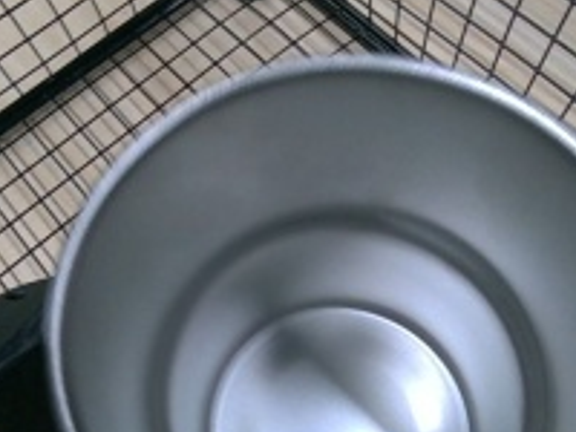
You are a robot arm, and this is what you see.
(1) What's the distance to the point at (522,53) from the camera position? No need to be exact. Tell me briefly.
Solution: It's roughly 226 millimeters from the lens.
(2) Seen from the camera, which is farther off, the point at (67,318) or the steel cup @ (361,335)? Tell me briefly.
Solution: The more distant is the steel cup @ (361,335).
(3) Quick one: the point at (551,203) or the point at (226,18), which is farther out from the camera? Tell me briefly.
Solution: It's the point at (226,18).
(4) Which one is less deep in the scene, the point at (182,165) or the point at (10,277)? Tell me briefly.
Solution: The point at (182,165) is in front.
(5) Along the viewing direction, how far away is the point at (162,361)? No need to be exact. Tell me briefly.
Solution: I'd estimate 91 millimeters.
